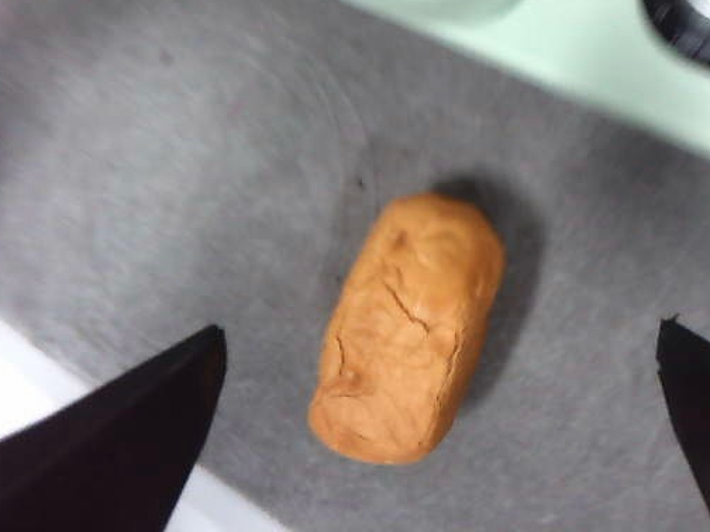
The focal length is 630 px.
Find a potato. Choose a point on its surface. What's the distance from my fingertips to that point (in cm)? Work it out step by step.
Where the fingertips would meet: pixel (445, 344), depth ≈ 12.3 cm
Potato: pixel (409, 330), depth ≈ 19.6 cm
Forward = object depth − fingertip depth = 19.6 − 12.3 = 7.3 cm
Right of the fingertips ≈ -1.1 cm
Down from the fingertips ≈ 1.3 cm
Straight-line distance = √(forward² + right² + down²) = √(7.3² + (-1.1)² + 1.3²) = 7.5 cm
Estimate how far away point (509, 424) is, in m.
0.23
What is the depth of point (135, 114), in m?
0.29
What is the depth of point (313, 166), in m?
0.26
